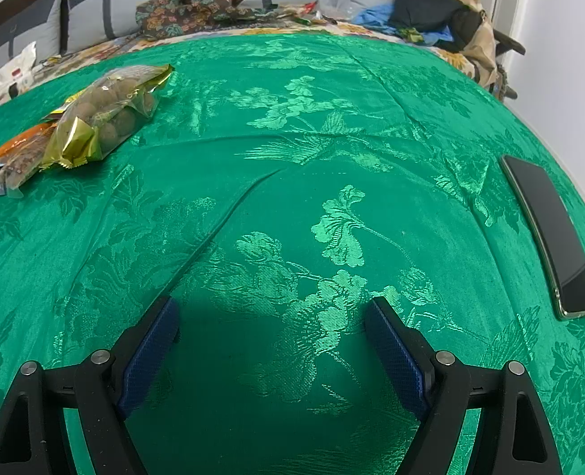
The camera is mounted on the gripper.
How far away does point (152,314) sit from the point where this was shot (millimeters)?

90 mm

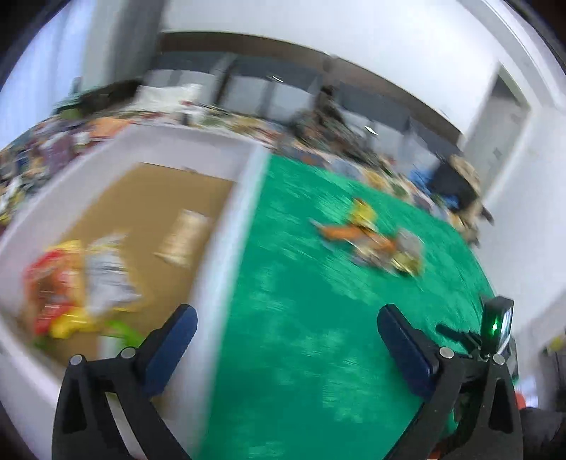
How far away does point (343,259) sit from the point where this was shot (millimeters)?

392 mm

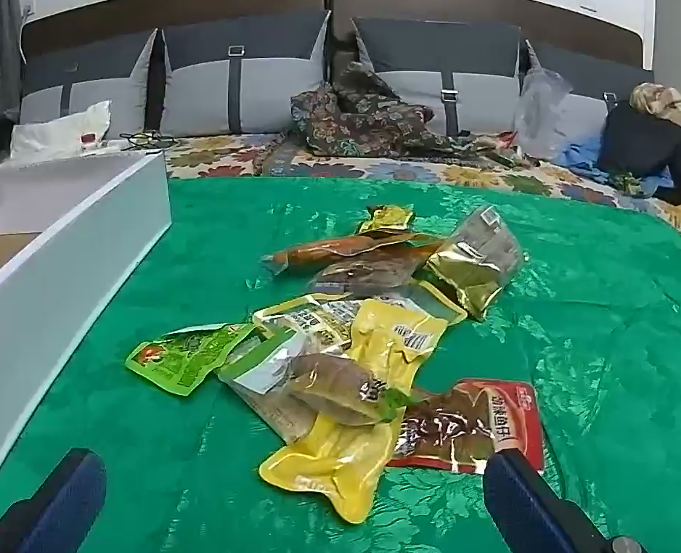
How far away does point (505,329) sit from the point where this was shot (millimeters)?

371 mm

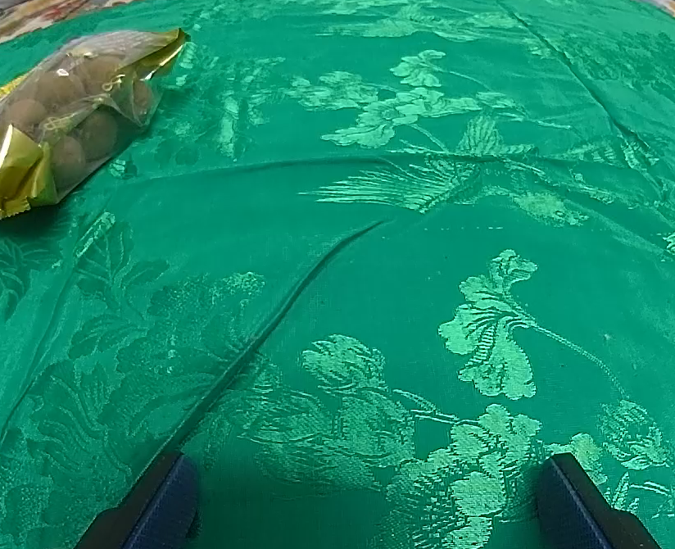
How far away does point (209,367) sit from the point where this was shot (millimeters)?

138 mm

